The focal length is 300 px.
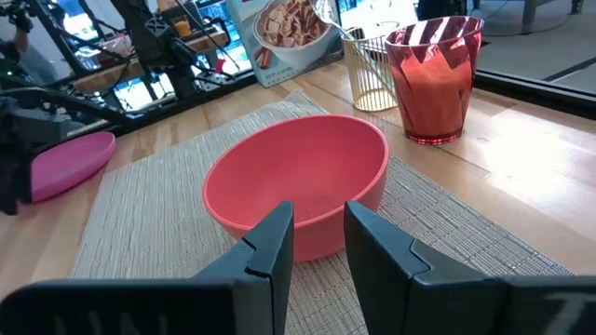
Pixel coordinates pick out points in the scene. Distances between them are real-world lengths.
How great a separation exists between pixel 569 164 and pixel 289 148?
9.90 inches

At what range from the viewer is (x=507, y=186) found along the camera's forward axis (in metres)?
0.263

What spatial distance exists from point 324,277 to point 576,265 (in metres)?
0.168

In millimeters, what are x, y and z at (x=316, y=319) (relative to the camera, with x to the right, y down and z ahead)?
(13, 107, 213)

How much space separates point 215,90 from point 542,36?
263.3 cm

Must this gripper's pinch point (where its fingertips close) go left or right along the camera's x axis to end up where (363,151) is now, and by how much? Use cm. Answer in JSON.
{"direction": "right", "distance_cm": 4.8}

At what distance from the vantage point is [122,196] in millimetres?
423

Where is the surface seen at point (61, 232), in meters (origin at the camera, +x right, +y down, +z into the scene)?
(-0.307, 0.082, 0.388)

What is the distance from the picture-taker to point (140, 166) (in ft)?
1.616

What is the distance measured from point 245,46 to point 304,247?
0.511 meters

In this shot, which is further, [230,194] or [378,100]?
[378,100]

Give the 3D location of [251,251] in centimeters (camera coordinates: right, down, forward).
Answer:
(-1.0, 1.9, 6.8)

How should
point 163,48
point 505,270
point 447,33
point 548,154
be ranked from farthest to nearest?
point 163,48 > point 447,33 > point 548,154 > point 505,270

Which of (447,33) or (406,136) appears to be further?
(406,136)

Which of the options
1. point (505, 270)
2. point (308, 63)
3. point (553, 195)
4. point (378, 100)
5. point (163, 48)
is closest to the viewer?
point (505, 270)

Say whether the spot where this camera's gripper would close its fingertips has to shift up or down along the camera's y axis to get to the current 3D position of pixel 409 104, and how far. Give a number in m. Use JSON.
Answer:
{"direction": "up", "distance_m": 0.088}

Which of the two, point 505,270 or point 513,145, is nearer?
point 505,270

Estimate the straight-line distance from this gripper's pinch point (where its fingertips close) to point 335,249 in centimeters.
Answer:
12.1

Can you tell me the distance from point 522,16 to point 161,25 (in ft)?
10.535

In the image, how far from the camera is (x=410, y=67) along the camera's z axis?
0.293 m

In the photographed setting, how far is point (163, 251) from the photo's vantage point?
1.016 ft

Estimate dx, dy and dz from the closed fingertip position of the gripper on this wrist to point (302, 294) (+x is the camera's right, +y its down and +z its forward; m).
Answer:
(-0.007, 0.078, 0.123)

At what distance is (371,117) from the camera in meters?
0.427

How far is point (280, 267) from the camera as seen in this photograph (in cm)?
6.9

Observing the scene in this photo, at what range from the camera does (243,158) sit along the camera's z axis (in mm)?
289

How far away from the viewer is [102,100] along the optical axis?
0.633m

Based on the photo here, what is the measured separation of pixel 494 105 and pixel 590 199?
172 mm
